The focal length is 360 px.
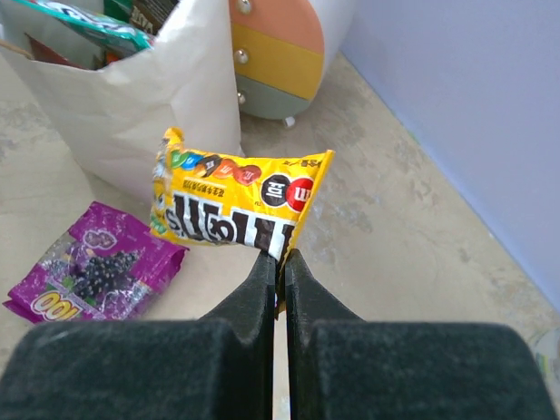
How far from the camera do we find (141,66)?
27.3 cm

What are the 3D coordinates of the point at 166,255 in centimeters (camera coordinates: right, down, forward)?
(-13.8, 5.5, 43.4)

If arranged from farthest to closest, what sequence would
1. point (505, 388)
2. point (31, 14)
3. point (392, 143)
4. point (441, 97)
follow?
point (392, 143) → point (441, 97) → point (31, 14) → point (505, 388)

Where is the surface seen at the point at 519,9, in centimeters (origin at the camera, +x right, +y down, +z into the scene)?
(30.1, -25.2, 44.4)

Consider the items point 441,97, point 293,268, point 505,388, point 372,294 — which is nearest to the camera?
point 505,388

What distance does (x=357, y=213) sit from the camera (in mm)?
565

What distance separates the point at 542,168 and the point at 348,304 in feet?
1.071

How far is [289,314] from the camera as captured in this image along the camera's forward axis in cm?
8.1

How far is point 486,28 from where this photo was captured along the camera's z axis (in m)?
0.487

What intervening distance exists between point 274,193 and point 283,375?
0.208 ft

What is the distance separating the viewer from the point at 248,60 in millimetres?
517

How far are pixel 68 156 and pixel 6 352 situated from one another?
0.949 feet

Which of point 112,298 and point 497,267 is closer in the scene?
point 112,298

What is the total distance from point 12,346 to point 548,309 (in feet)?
2.400

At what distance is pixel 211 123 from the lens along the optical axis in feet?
1.303

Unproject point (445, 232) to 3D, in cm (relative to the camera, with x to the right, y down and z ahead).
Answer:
(26.4, 3.6, 56.5)

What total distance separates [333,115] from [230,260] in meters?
0.337

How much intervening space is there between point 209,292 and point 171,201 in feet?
1.099

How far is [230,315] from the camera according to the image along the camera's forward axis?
81 mm

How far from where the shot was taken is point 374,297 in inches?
19.73

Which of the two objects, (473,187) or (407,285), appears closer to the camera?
(407,285)

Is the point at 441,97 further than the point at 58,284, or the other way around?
the point at 441,97

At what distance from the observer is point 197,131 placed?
376 mm
